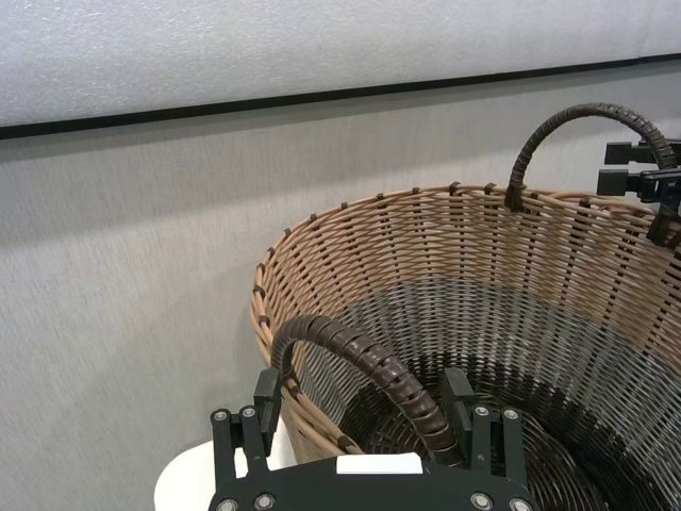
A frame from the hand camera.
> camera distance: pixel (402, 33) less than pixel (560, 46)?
yes
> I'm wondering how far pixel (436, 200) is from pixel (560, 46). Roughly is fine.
16 inches
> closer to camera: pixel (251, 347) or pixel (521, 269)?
pixel (521, 269)
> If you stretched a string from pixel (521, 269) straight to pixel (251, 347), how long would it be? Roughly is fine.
16 inches
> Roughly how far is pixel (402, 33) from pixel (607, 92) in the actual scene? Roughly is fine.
19 inches
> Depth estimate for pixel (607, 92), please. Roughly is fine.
30 inches
